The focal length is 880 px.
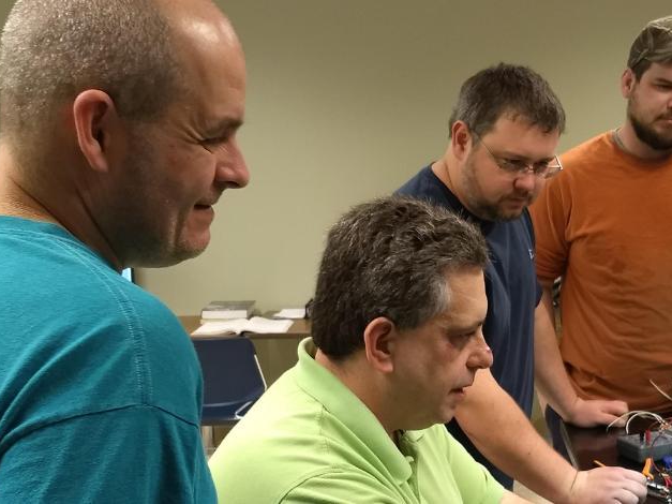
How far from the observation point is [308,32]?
4.33 metres

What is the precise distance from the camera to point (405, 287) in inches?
43.3

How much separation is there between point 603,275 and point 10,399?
1.94m

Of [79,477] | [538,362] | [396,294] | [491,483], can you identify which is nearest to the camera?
[79,477]

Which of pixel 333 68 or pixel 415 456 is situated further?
pixel 333 68

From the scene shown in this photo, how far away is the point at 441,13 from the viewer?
13.9 feet

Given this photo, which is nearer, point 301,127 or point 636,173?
point 636,173

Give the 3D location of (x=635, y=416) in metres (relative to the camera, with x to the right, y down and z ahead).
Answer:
(0.70, 0.39, 2.01)

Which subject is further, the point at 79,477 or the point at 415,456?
the point at 415,456

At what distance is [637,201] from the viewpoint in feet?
7.38

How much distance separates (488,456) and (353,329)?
2.03ft

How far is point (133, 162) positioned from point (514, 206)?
3.99ft

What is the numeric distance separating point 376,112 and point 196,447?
151 inches

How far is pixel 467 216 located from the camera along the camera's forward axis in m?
1.79

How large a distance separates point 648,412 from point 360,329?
115 centimetres

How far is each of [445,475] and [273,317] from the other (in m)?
2.97

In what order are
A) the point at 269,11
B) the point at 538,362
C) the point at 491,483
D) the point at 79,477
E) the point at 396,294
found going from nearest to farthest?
the point at 79,477 → the point at 396,294 → the point at 491,483 → the point at 538,362 → the point at 269,11

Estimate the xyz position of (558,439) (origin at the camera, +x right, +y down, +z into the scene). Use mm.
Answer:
(557, 469, 2162)

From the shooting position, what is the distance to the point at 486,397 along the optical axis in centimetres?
154

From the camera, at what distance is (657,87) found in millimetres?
2155

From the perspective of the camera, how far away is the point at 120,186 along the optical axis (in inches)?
26.0

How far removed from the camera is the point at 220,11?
0.69 m

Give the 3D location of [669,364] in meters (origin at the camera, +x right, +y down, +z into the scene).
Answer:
(0.86, 0.29, 2.21)
